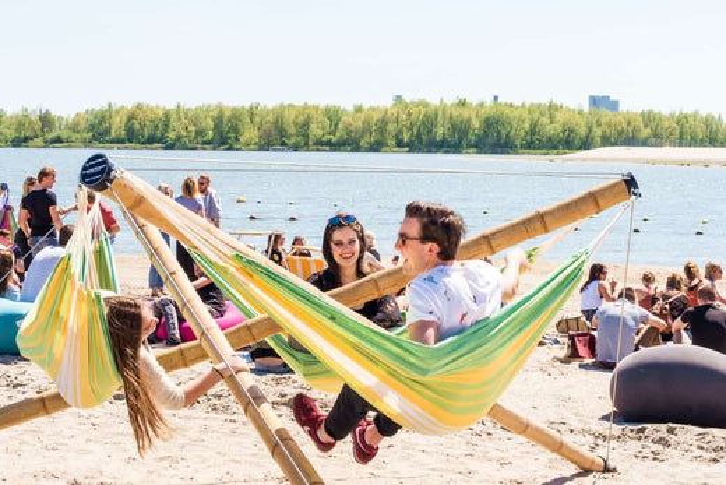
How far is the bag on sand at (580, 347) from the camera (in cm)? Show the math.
Endpoints: (567, 345), (596, 345)
True size ≈ 23.6 cm
Size in pixels = 596 - 567 = 29 px
Focal length ≈ 1020 px
Depth = focal length · true size / size in pixels = 1020 · 23.6 / 29 = 830.1 cm
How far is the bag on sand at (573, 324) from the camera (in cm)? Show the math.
Endpoints: (555, 329), (590, 324)
True size ≈ 33.1 cm
Size in pixels = √((590 - 555)² + (329 - 324)²) = 35 px
Depth = focal length · true size / size in pixels = 1020 · 33.1 / 35 = 964.6 cm
